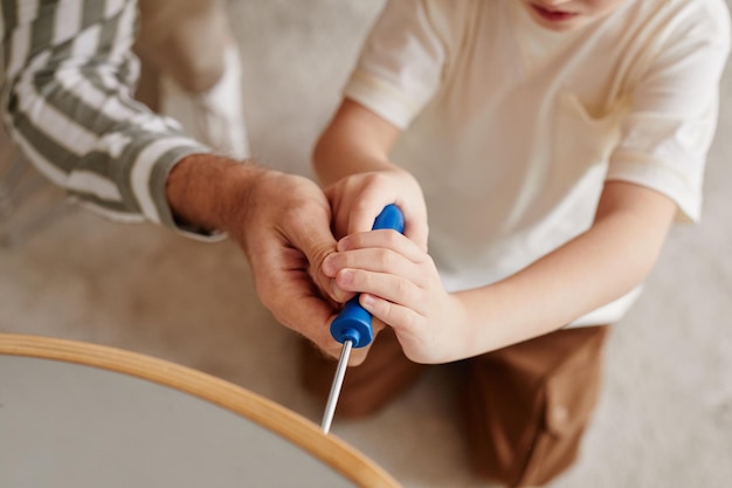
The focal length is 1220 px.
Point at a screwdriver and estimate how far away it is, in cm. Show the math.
Position in the image: (356, 321)
Endpoints: (323, 431), (393, 204)
Apparent size = √((393 − 323)² + (431 − 204)²) = 238 px
True size ≈ 15.0 cm
Depth = focal length × true size ÷ apparent size = 1220 × 15.0 ÷ 238 = 76.9 cm
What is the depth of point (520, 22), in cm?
99.7
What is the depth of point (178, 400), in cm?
74.5
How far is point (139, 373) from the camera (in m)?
0.755
